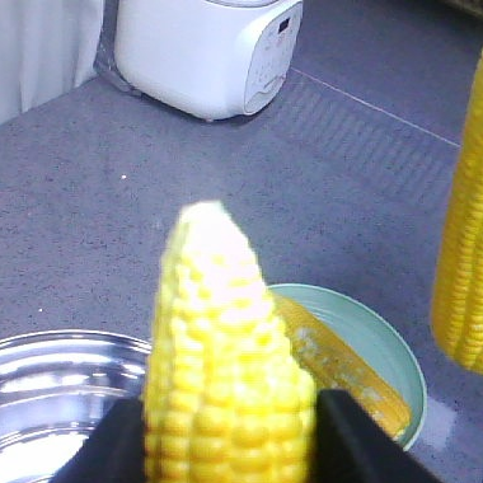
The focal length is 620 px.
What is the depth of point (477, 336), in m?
0.25
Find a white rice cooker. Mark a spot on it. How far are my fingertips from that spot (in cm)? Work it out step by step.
Where the fingertips would meet: pixel (227, 434), depth ≈ 12.0 cm
White rice cooker: pixel (205, 43), depth ≈ 75.6 cm
Ahead = object depth − fingertip depth = 75.6 − 12.0 = 63.6 cm
Right of the fingertips ≈ -2.5 cm
Down from the fingertips ≈ -31.3 cm
Total distance = √(ahead² + right² + down²) = √(63.6² + (-2.5)² + (-31.3)²) = 70.9 cm
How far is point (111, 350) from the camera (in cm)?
39.2
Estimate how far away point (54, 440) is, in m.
0.40
